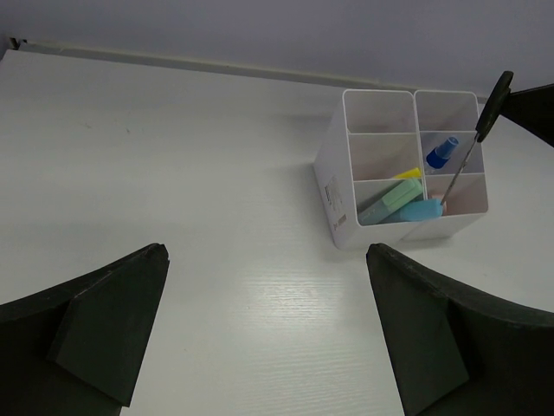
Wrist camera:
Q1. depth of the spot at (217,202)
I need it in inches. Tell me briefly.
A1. Roughly 17.1 in from the viewpoint.

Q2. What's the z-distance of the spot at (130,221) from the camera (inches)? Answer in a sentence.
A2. That's 15.7 in.

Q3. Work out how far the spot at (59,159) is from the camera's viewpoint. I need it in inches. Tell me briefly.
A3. Maybe 16.4 in.

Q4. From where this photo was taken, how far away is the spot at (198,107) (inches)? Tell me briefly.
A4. 19.9 in.

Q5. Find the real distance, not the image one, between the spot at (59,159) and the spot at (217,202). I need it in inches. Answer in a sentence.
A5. It comes to 8.0 in.

